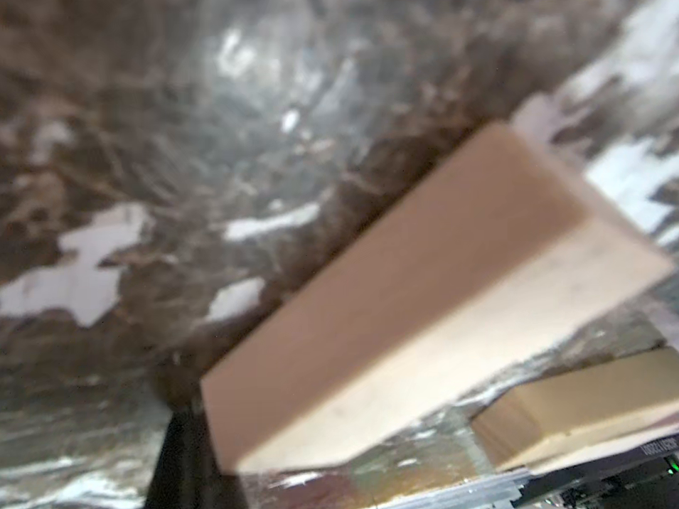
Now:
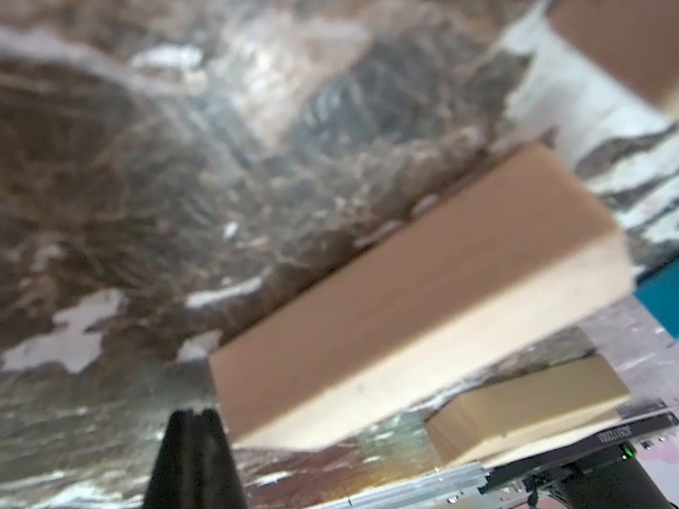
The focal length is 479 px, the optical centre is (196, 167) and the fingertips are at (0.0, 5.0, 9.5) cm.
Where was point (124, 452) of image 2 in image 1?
[141, 437]
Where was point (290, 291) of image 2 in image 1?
[350, 228]
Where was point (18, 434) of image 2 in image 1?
[18, 406]
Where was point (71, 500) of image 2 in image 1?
[80, 495]
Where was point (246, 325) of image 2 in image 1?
[294, 278]
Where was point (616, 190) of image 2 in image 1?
out of view
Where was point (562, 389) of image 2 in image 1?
[630, 385]
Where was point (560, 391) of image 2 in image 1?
[628, 386]
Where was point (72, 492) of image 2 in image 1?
[81, 484]
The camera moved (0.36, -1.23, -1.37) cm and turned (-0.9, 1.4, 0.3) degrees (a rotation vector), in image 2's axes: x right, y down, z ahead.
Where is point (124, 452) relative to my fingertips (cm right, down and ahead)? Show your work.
Match in image 1: (141, 437)
Lens distortion: small, but non-square pixels can throw off triangulation
Estimated depth ≈ 11.1 cm
Right of the camera ≈ -1.7 cm
Down from the camera ≈ 6.2 cm
Offset = (right, down, depth) - fingertips = (-1.7, 6.2, 11.1) - (0.0, 5.0, 9.5) = (-1.7, 1.2, 1.6) cm
Would the fingertips close on that exact spot? maybe
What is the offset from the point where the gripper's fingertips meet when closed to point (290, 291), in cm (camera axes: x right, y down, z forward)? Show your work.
Match in image 1: (350, 228)
Lens distortion: small
With the camera's turn undone = (350, 228) rotated by (0.9, -1.4, -0.3) degrees = (337, 219)
Shift in y = 219 - 291 = -72 px
Pixels from centre = 219 - 167 = 52 px
Depth = (focal length * move down - pixels from centre * move ahead) / shift = (479 * (-1.23) - 52 * (-1.37)) / (-72) = (-589.17 - (-71.24)) / (-72) = -517.93 / (-72) = 7.2 cm
Right of the camera = (x - centre x) * depth / focal length = (290 - 196) * 7.2 / 479 = 1.4 cm
Down from the camera = (y - centre y) * depth / focal length = (291 - 167) * 7.2 / 479 = 1.9 cm
Offset = (right, down, depth) - fingertips = (1.4, 1.9, 7.2) - (0.0, 5.0, 9.5) = (1.4, -3.1, -2.3) cm
Would the fingertips close on that exact spot? no
